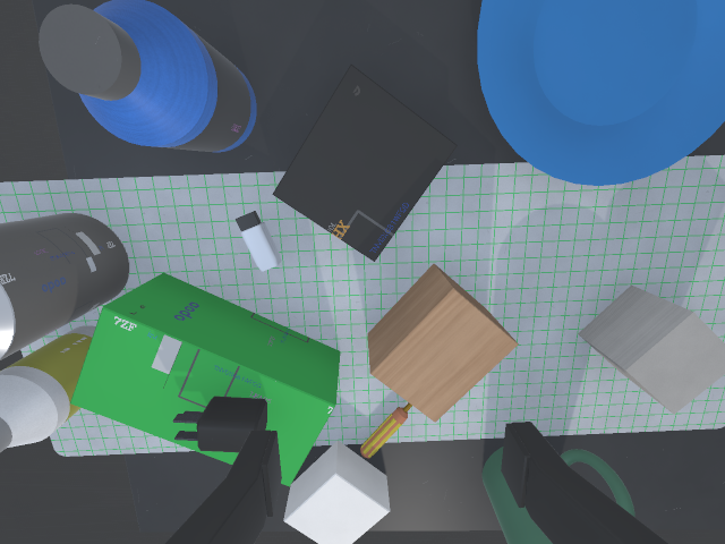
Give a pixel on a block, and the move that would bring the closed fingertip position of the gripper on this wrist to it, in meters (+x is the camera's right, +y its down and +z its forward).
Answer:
(436, 343), offset (0.040, -0.011, 0.125)

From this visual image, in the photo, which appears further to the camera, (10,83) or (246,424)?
(10,83)

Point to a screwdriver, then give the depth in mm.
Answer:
[384,431], 325 mm

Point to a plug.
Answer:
(224, 423)

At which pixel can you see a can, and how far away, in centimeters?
(54, 274), 21.7 centimeters

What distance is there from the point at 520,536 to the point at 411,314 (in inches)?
7.65

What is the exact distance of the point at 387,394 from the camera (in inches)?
12.97

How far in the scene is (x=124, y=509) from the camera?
1390mm

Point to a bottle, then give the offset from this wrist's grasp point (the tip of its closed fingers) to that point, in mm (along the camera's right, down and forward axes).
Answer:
[148,76], offset (-100, -142, 34)

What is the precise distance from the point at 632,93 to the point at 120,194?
38.2 cm

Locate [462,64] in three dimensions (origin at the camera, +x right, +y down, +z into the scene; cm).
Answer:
(7.0, -14.6, 25.6)

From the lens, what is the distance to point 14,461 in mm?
1320

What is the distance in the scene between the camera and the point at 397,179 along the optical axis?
9.93 inches

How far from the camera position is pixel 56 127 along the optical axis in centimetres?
100.9

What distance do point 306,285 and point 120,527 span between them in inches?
68.36

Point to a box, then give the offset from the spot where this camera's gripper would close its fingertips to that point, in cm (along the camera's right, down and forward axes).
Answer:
(203, 359), offset (-11.1, -0.3, 11.2)

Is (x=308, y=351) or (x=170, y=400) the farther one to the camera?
(x=308, y=351)

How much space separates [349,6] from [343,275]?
0.189 m

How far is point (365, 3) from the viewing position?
24.4 cm

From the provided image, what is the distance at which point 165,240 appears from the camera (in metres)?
0.286

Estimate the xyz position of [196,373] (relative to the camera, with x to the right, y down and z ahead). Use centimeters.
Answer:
(-10.7, 6.6, 23.5)

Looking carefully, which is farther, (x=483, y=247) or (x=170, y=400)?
(x=483, y=247)

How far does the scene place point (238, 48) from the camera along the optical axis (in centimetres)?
25.0
